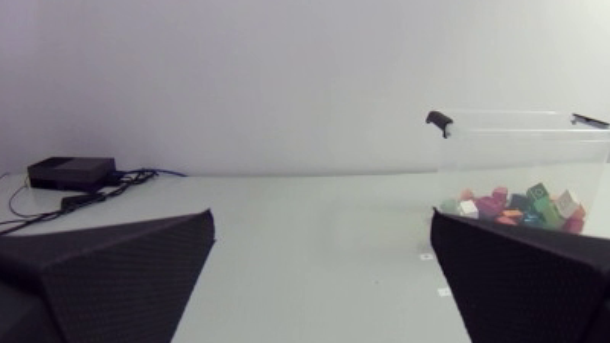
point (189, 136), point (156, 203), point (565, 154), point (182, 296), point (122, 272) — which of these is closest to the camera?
point (122, 272)

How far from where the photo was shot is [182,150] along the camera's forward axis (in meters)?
0.816

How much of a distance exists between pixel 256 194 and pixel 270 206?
0.077m

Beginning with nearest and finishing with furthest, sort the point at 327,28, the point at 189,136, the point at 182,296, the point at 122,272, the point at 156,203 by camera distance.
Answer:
the point at 122,272, the point at 182,296, the point at 156,203, the point at 327,28, the point at 189,136

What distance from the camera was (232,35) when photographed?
729 millimetres

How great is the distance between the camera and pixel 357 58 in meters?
0.739

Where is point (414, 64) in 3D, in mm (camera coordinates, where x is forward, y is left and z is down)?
(737, -250, -242)

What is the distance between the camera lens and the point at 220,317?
0.346 meters

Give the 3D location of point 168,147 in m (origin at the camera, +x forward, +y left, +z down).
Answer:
(0.815, 0.341, -0.055)

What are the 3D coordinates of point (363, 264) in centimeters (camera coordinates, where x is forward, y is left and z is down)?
(44.5, -7.6, 12.5)

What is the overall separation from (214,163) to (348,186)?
0.330m

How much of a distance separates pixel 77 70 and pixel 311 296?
84.0 centimetres

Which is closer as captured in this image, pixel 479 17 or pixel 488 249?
pixel 488 249

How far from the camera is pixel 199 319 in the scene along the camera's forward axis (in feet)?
1.119

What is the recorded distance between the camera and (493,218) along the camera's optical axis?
0.421m

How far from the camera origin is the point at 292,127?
79.1cm

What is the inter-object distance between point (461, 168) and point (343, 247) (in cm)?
19.9

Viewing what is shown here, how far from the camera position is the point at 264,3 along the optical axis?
0.704m

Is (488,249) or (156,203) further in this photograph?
(156,203)

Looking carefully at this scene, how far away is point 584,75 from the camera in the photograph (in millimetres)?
710

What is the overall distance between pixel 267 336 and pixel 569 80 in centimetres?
94.7

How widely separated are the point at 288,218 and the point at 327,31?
41.9cm

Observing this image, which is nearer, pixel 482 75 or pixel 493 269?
pixel 493 269
